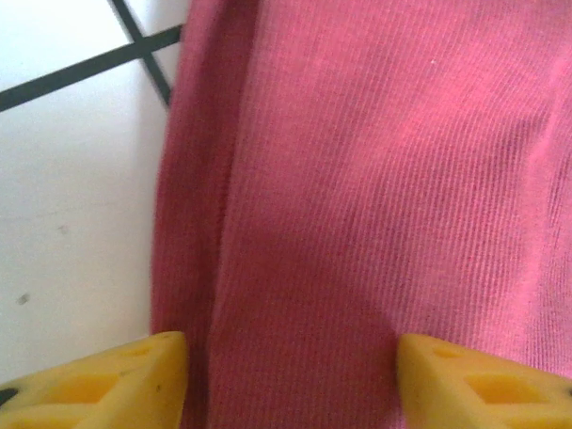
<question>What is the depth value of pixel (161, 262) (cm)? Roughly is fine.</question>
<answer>10 centimeters</answer>
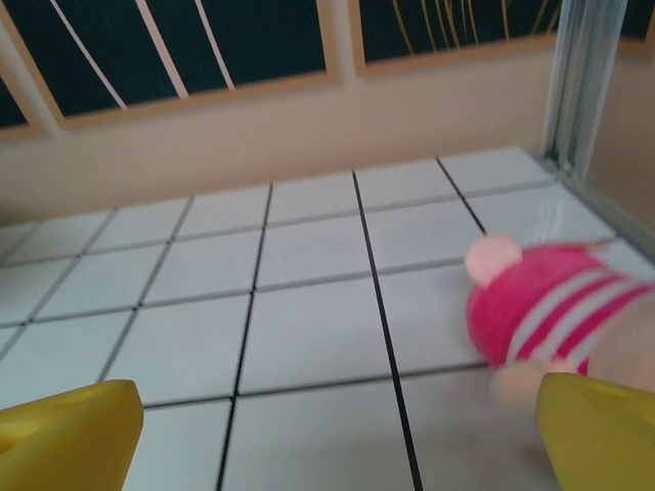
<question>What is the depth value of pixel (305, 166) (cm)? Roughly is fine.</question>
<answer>50 centimeters</answer>
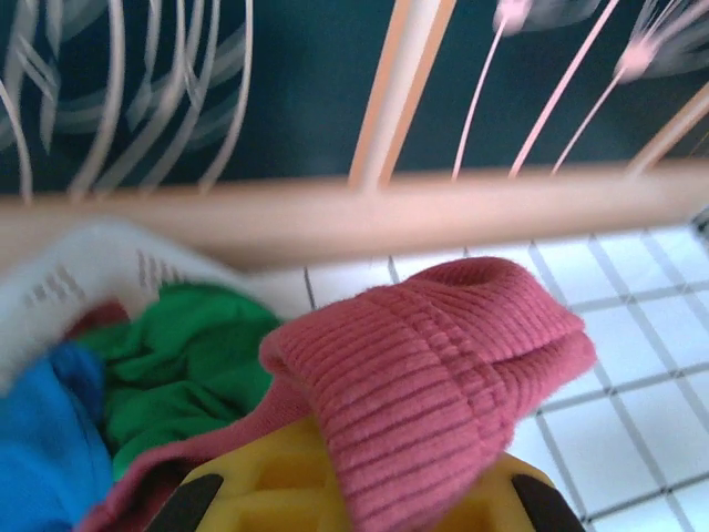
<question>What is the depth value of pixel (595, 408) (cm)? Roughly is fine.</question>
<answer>46 centimeters</answer>
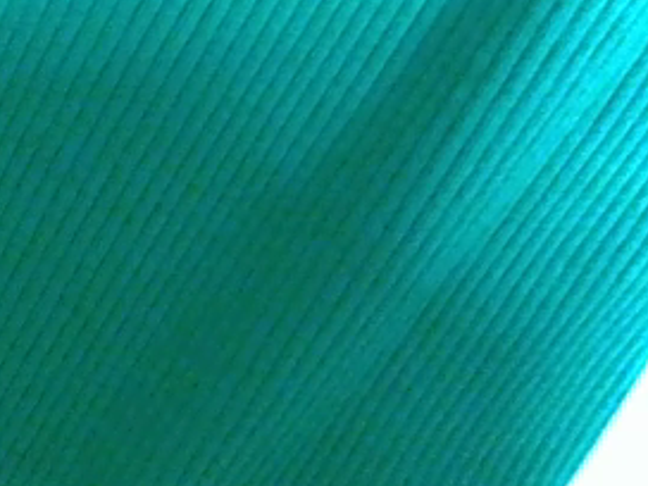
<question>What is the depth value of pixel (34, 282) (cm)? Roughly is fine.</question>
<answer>8 centimeters</answer>
